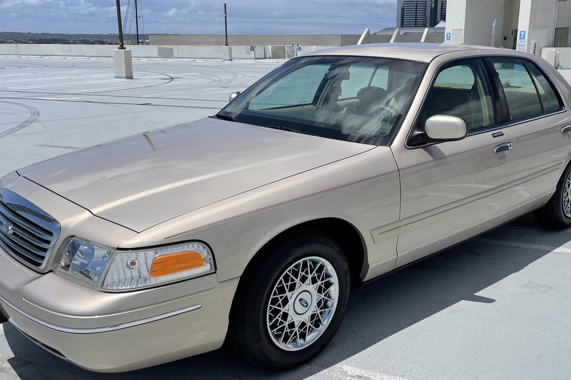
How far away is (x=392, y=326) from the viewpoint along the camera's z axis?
353 centimetres

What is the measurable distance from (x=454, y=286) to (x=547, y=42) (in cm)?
3307

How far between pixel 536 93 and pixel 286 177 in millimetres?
2738

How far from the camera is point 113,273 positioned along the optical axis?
7.91 ft

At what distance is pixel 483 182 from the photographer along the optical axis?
388cm

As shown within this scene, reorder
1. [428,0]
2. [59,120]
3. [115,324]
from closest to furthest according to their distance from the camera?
[115,324] < [59,120] < [428,0]

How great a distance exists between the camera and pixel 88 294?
242 cm

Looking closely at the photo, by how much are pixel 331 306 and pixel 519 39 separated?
33.3 m

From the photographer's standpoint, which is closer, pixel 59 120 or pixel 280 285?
pixel 280 285

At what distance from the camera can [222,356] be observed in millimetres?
3237

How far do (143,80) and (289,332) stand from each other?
67.4ft

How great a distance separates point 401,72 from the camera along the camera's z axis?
3753mm

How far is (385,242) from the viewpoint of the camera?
331 cm

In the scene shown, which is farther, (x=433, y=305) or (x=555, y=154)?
(x=555, y=154)

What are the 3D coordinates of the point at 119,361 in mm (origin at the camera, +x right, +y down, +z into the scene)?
(-712, 739, 2444)

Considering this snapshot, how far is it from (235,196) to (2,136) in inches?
328

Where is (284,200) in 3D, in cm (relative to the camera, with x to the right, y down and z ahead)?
(0, 5, 279)

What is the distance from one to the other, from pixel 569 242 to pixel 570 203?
1.32ft

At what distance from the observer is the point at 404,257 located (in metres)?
3.52

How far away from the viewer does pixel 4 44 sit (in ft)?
161

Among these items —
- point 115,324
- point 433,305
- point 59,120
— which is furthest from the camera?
point 59,120

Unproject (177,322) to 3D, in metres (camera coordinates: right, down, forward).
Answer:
(-0.48, 0.59, 2.51)

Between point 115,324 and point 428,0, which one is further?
point 428,0
